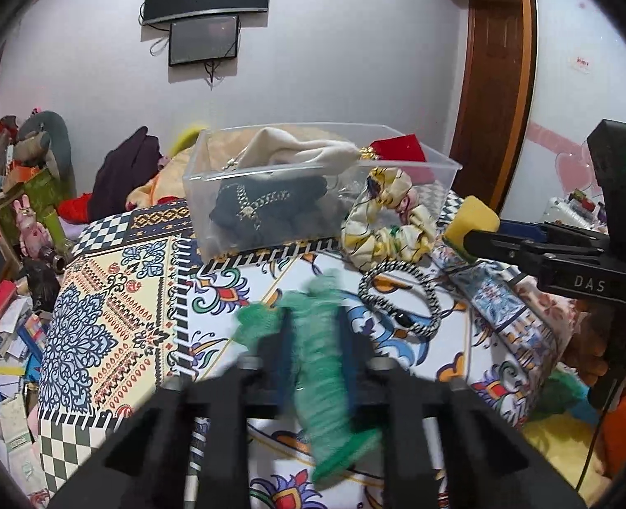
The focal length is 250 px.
> Estimate how far point (346,264) lies from point (171,176) in the physical scene. [cm]
Approx. 66.5 cm
> what is distance of the wooden door located at (496,95) to the camera
[cm]
Approx. 131.2 cm
> Determine the distance from the wooden door located at (496,95) to point (450,181). [cm]
Approx. 207.1 cm
> What's the camera's distance to point (157,122)? [cm]
Approx. 114.5 cm
